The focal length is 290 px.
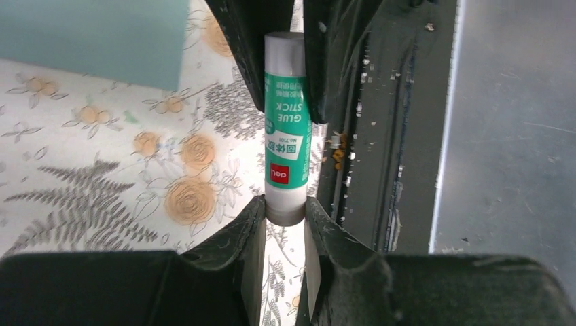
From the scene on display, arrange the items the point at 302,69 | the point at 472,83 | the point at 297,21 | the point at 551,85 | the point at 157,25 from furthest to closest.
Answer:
the point at 551,85
the point at 472,83
the point at 297,21
the point at 157,25
the point at 302,69

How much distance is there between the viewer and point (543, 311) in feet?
0.097

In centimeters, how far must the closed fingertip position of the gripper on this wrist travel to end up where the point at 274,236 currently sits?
12.8

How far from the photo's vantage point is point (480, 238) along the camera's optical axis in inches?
14.39

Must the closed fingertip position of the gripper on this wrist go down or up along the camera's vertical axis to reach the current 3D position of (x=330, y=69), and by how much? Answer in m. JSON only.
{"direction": "up", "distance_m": 0.050}

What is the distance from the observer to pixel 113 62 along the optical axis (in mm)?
220

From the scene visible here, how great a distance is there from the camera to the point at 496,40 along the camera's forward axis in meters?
0.377

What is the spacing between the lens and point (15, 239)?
0.653ft

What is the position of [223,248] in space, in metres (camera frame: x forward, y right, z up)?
(0.080, -0.018, -0.023)

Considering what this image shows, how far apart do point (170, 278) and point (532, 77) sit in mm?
527

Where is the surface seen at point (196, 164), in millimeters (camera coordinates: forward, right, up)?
(243, -77, 2)

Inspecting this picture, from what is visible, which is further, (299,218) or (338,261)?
(299,218)

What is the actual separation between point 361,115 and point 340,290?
27.0 centimetres

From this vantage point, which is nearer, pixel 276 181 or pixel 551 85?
pixel 276 181

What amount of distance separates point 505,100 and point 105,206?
46.9 centimetres

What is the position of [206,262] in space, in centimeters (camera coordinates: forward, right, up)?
(6.7, -1.9, -2.2)

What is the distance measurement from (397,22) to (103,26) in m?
0.281

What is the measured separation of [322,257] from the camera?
76mm

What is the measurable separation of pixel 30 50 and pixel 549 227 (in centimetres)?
62.4

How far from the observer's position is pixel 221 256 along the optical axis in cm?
7.3

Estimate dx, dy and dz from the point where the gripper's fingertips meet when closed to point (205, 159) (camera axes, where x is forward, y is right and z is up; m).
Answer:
(0.096, -0.068, 0.024)

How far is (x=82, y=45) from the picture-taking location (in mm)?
213

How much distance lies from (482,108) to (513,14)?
144 millimetres

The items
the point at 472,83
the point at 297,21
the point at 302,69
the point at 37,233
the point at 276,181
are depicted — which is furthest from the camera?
the point at 472,83

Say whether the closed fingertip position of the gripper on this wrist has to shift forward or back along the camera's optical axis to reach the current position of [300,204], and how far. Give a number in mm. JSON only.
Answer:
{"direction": "back", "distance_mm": 18}

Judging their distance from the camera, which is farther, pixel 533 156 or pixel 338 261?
pixel 533 156

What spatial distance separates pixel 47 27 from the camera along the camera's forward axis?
0.671 feet
